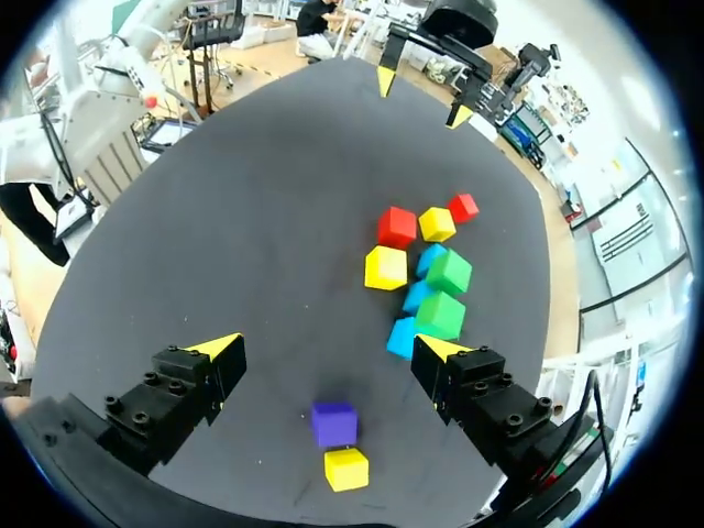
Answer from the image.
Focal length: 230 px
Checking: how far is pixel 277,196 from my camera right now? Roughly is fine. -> About 0.23 meters
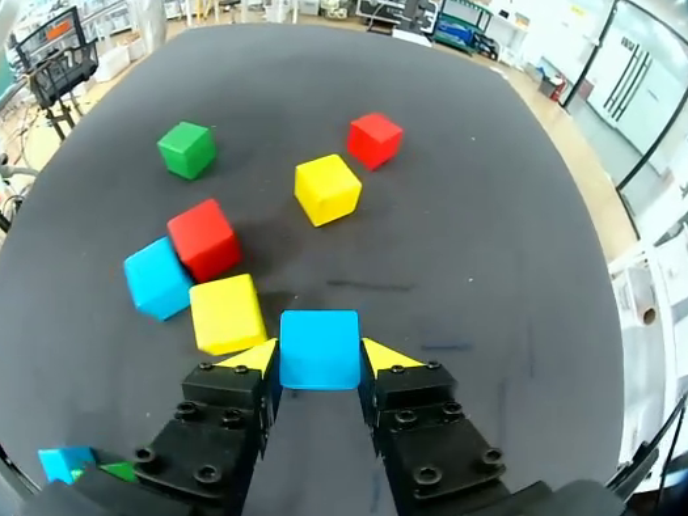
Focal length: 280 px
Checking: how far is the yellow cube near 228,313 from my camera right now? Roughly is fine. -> About 0.12 meters
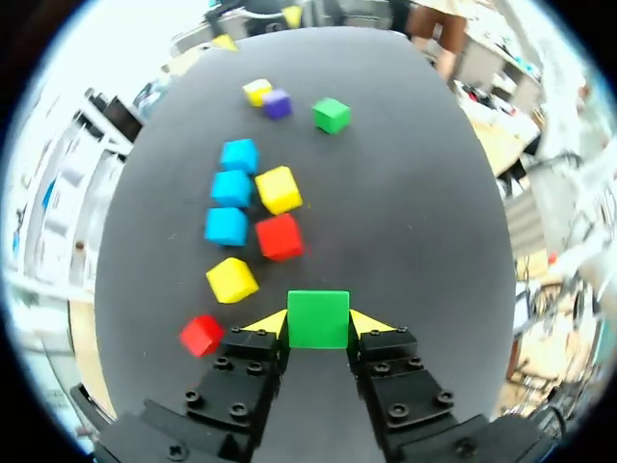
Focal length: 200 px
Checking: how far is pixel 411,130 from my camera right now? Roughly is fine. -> About 0.23 meters
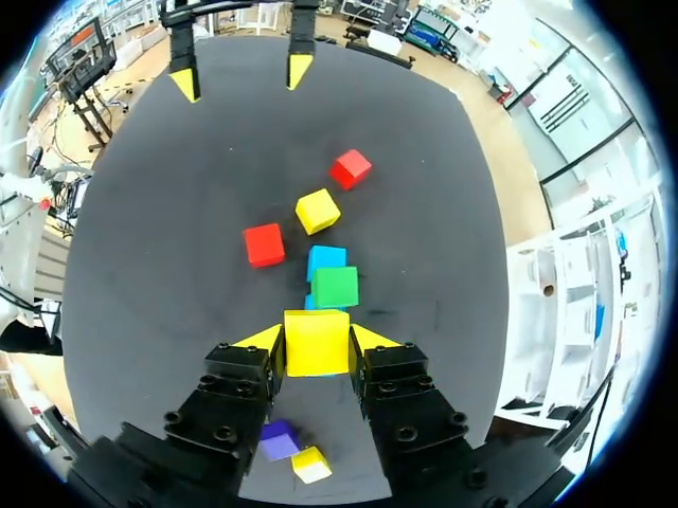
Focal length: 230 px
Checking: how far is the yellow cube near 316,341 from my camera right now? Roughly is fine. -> About 0.10 meters
